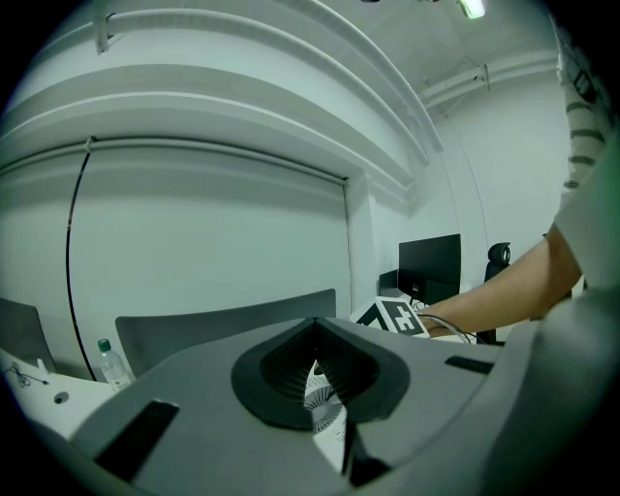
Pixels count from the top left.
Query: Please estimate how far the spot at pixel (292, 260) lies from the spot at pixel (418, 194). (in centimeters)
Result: ~173.9cm.
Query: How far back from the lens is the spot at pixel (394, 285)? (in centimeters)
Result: ~102.1cm.
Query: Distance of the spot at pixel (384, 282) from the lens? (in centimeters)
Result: ~92.6cm.
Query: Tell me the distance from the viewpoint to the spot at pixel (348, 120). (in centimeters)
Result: ~81.4cm.
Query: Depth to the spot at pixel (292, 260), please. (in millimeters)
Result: ~844mm.
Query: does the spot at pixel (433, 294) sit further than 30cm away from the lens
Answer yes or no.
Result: Yes.
